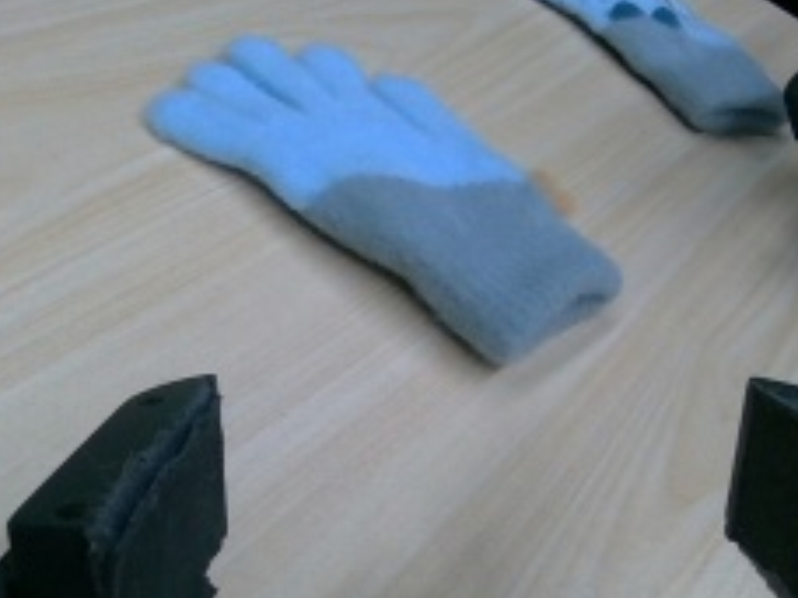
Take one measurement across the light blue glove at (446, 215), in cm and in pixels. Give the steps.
True size ~ 13.5 cm
Edges: (215, 59), (589, 312)
Apparent size = sqrt((589 - 215)**2 + (312 - 59)**2) = 452 px
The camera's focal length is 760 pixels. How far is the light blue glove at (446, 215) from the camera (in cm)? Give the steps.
Distance = focal length * true size / apparent size = 760 * 13.5 / 452 = 22.7 cm
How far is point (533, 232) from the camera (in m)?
0.205
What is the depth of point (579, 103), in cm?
28.9
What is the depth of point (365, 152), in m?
0.212
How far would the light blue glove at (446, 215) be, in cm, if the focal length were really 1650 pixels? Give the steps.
Distance = focal length * true size / apparent size = 1650 * 13.5 / 452 = 49.3 cm
